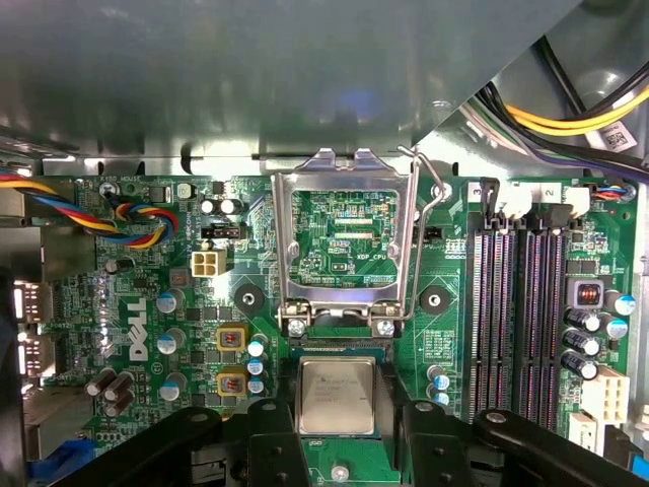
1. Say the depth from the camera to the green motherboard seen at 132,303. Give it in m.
0.164 m
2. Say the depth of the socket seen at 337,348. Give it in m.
0.160 m
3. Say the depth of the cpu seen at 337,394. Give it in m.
0.158 m
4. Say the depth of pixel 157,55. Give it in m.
0.063 m
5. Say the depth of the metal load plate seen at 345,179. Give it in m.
0.133 m
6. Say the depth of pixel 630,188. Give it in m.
0.154 m
